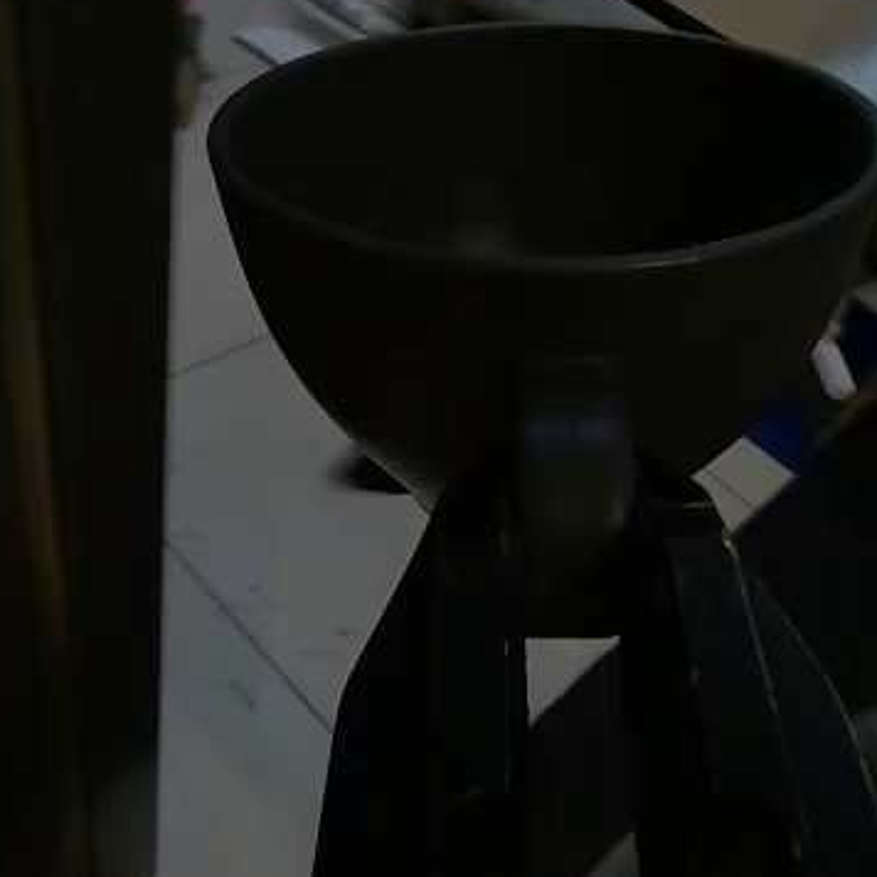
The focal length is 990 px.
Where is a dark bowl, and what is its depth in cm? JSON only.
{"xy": [461, 205], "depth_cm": 19.5}
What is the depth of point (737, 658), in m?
0.073
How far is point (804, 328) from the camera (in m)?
0.115
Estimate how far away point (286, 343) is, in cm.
12.4
